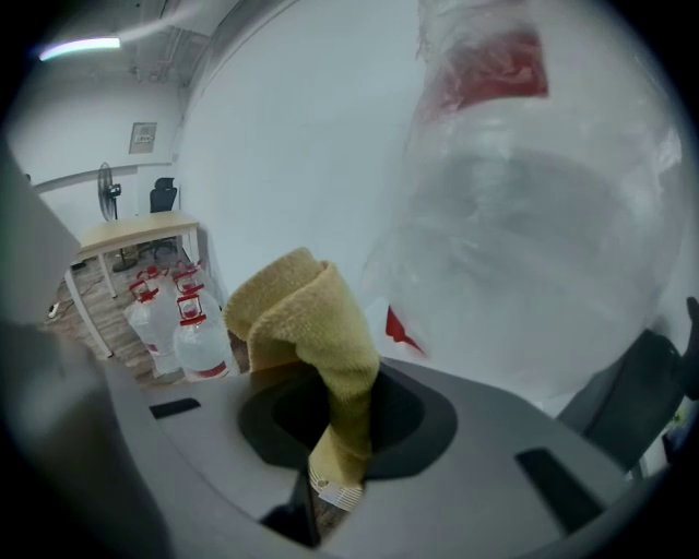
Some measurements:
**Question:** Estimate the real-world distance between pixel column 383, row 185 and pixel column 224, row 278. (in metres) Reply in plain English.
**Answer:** Measured point to point, pixel column 383, row 185 and pixel column 224, row 278 are 1.015 meters apart.

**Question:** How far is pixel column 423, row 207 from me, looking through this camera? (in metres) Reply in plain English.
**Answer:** Pixel column 423, row 207 appears at a camera distance of 0.271 meters.

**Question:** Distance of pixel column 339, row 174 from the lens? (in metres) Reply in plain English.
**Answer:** Pixel column 339, row 174 is at a depth of 0.336 meters.

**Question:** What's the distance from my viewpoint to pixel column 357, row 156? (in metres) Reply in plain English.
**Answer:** From the lens, pixel column 357, row 156 is about 0.305 meters away.

